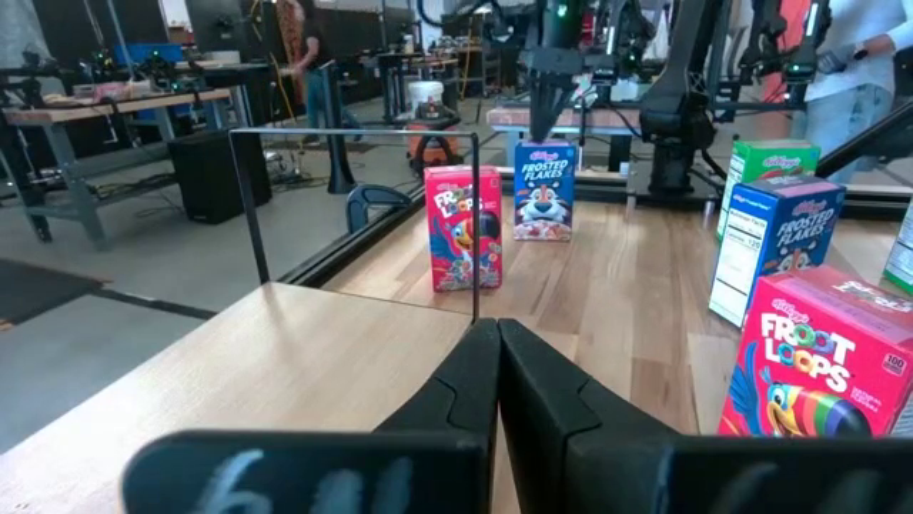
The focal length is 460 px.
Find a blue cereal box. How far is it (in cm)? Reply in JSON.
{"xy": [785, 207], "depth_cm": 34.6}
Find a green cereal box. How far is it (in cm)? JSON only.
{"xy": [781, 157], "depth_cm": 49.4}
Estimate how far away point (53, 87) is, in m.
3.10
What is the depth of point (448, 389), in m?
0.07
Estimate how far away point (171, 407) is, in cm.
27.2
